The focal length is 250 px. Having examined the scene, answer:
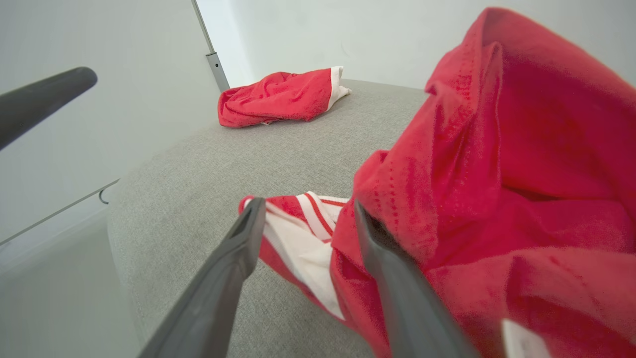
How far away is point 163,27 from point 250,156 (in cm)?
88.1

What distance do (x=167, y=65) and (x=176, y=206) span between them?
86.4 centimetres

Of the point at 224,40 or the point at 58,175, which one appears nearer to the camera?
the point at 58,175

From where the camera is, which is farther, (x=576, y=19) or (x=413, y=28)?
(x=413, y=28)

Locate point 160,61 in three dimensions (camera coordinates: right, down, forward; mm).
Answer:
(-571, -492, 865)

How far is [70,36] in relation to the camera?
694mm

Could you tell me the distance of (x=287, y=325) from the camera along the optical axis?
6.00 inches

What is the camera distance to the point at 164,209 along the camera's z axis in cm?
29.5

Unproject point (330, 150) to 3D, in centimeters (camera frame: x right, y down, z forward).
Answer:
(1.3, -5.3, 27.5)

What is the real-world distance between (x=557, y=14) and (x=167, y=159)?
0.653 metres

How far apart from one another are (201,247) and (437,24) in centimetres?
57.4

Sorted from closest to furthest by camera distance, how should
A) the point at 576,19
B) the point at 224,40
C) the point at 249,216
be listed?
the point at 249,216, the point at 576,19, the point at 224,40

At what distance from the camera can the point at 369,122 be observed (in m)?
0.305

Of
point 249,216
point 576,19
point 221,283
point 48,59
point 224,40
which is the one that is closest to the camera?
point 221,283

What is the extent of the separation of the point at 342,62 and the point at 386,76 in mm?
149

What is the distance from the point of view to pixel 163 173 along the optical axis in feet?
1.207

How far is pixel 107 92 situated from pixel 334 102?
0.889m

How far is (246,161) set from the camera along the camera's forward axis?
313mm

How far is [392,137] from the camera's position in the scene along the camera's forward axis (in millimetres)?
265

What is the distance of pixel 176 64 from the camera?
0.900m

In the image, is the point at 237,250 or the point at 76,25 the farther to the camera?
the point at 76,25

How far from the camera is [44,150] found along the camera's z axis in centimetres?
74.6

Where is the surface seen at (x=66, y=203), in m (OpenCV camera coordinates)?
(-0.892, 0.022, 0.828)
